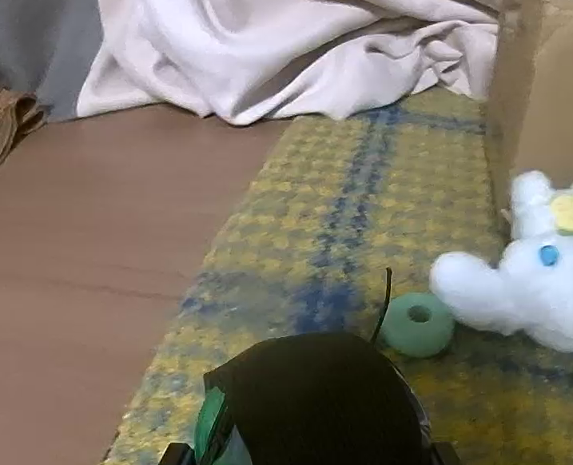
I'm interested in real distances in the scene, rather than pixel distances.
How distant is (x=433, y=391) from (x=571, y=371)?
0.242 ft

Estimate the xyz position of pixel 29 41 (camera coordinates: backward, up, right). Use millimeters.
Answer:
(-571, 275, -344)

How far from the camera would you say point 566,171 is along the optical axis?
251 mm

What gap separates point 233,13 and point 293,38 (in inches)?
2.34

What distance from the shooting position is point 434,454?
9.8 centimetres

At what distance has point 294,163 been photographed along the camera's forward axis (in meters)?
0.385

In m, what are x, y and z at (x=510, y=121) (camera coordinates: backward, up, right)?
(-0.283, 0.075, 0.137)

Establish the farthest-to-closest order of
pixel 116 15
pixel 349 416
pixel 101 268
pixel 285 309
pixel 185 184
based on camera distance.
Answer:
pixel 116 15 → pixel 185 184 → pixel 101 268 → pixel 285 309 → pixel 349 416

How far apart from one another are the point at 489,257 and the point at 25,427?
0.275m

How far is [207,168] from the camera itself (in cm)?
39.8

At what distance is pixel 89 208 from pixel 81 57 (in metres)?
0.318

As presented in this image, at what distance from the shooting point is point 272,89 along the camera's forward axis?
44.7 cm

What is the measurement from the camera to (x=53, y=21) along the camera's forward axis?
0.569 meters

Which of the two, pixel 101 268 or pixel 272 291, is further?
pixel 101 268

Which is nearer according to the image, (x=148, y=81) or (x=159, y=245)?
(x=159, y=245)

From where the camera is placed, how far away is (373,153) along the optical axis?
39.3 cm

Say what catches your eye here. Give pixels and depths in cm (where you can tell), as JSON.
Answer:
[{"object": "black fabric-wrapped ball", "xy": [326, 453], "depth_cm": 9.2}, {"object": "white plush bunny", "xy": [554, 281], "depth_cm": 19.5}, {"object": "small green ring", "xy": [419, 325]}]

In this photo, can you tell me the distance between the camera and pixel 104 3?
50.4cm
